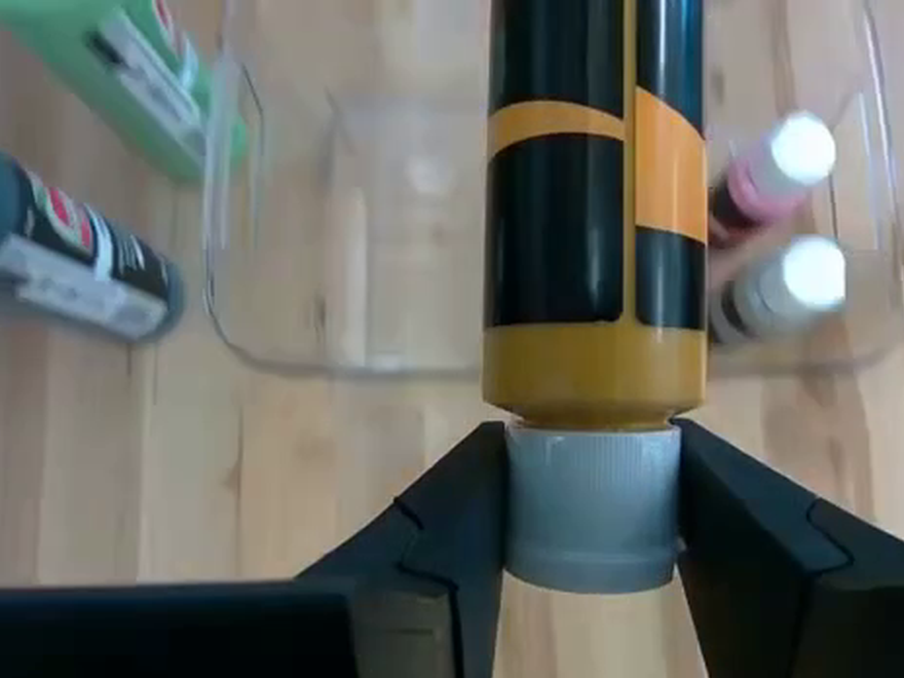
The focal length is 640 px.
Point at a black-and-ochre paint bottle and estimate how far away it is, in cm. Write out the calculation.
Position in the image: (595, 172)
Opposite edges: (486, 296), (704, 296)
Size in pixels = 704 - 486 = 218 px
Actual size: about 3.2 cm
Distance = focal length * actual size / size in pixels = 640 * 3.2 / 218 = 9.4 cm
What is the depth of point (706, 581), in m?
0.09
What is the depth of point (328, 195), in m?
0.33
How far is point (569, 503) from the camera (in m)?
0.09
